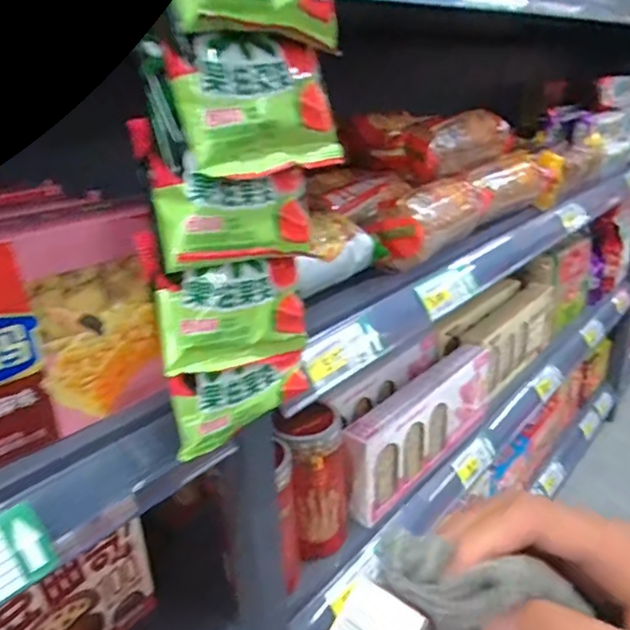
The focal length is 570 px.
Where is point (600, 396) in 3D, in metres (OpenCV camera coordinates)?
(0.690, 0.197, 1.373)

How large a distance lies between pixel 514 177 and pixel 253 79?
54.9 cm

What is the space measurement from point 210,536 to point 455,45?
1172 millimetres

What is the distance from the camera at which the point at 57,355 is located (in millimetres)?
322

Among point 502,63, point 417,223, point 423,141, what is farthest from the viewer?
point 502,63

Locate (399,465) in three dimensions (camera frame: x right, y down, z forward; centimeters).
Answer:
(9.7, 17.2, 65.2)

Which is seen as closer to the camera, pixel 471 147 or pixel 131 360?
pixel 131 360

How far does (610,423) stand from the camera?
145.1cm

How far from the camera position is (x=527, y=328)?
91.9cm

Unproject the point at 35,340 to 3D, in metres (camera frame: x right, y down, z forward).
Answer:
(-0.153, 0.014, 0.311)

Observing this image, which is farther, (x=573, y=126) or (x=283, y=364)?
(x=573, y=126)

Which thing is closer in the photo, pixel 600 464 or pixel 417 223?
pixel 417 223

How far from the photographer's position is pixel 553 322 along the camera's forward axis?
1027 millimetres

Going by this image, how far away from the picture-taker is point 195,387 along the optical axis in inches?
12.49

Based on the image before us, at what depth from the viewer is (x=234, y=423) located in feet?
1.106

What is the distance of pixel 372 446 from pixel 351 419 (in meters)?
0.100

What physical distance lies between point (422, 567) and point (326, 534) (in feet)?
1.269

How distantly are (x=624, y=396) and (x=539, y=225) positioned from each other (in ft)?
3.200

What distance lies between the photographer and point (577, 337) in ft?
3.678

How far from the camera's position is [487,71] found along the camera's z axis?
1289 millimetres

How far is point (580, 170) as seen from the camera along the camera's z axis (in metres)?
0.915

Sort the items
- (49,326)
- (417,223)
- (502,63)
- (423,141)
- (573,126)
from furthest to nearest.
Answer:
(502,63)
(573,126)
(423,141)
(417,223)
(49,326)

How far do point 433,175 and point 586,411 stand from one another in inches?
35.11
